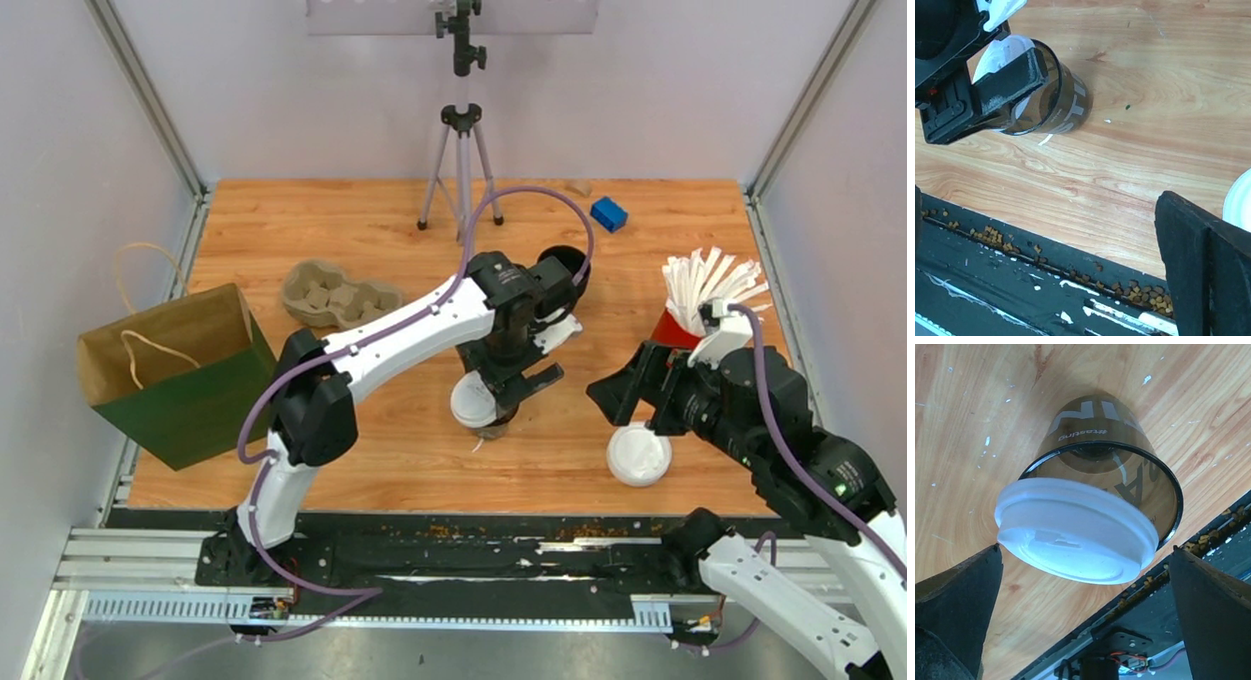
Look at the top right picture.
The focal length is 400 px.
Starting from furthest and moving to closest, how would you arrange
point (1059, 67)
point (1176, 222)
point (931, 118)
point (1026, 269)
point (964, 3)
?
1. point (1026, 269)
2. point (1059, 67)
3. point (931, 118)
4. point (964, 3)
5. point (1176, 222)

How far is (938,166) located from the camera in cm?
52.4

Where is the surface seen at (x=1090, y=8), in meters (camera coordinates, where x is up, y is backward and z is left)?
(0.176, -0.436, -0.008)

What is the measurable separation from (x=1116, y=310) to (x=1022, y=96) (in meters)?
0.260

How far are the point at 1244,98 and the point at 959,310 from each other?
1.305 feet

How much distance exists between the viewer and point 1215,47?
376 mm

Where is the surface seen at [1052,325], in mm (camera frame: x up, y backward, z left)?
(-167, -436, 34)

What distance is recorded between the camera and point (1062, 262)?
1.498ft

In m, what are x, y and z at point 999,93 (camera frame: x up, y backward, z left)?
(0.045, -0.236, 0.050)

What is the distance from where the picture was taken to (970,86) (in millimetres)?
246

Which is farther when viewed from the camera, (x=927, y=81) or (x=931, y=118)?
(x=931, y=118)

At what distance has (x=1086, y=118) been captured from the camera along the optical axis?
43.0 centimetres

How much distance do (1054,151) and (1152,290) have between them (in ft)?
0.575

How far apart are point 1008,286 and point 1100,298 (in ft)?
0.378

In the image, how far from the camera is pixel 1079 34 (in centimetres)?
44.1

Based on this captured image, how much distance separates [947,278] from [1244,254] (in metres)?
0.480

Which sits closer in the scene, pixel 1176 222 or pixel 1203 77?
pixel 1176 222

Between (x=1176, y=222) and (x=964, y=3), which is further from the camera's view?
(x=964, y=3)

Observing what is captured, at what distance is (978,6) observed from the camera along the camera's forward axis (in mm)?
219

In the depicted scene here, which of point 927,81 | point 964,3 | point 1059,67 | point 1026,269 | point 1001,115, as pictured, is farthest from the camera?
point 1026,269

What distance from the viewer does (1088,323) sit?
0.418 meters

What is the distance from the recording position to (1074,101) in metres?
0.375

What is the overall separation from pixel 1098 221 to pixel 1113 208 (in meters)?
0.022
